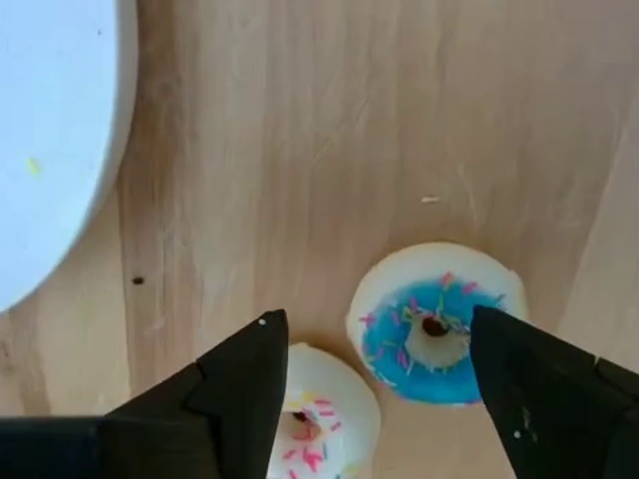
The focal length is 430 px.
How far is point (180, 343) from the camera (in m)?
0.171
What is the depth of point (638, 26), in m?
0.110
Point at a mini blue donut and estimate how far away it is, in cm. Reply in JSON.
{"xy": [410, 319], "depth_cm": 12.5}
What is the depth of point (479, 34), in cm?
11.6
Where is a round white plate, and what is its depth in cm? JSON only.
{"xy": [22, 64], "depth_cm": 12.6}
